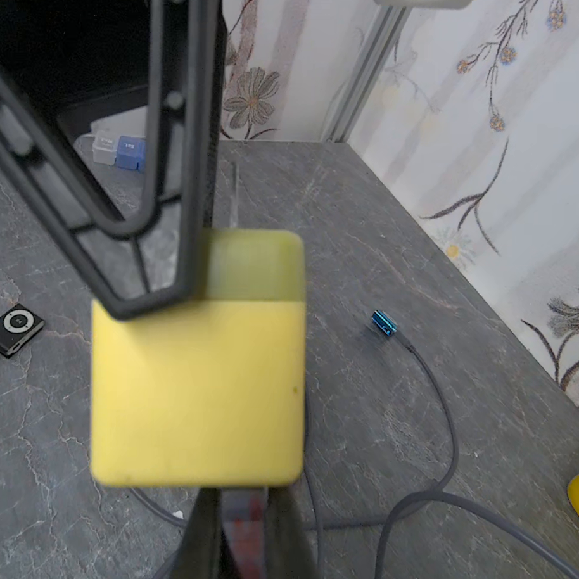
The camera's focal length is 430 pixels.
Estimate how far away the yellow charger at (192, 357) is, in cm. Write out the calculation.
Real span ~ 3.6 cm
Edge pixels: (92, 357), (304, 358)
Span in the image = sqrt((304 - 92)**2 + (358 - 357)**2) = 212 px
Depth = focal length * real span / span in the image = 430 * 3.6 / 212 = 7.3 cm
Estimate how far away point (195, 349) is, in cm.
7.2
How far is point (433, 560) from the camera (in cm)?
35.4
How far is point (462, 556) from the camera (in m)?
0.364
